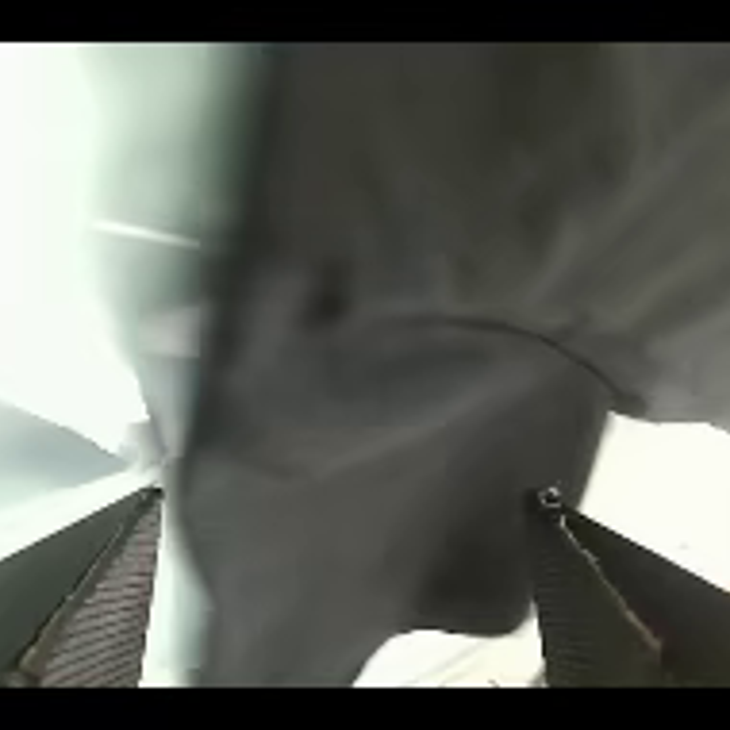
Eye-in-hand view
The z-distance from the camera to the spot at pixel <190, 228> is 6 inches.
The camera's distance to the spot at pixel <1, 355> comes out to 5 inches.
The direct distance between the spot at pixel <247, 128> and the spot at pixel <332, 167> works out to 1 inch.
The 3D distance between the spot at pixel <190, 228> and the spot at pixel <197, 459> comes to 2 inches.
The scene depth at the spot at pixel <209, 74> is 5 inches.
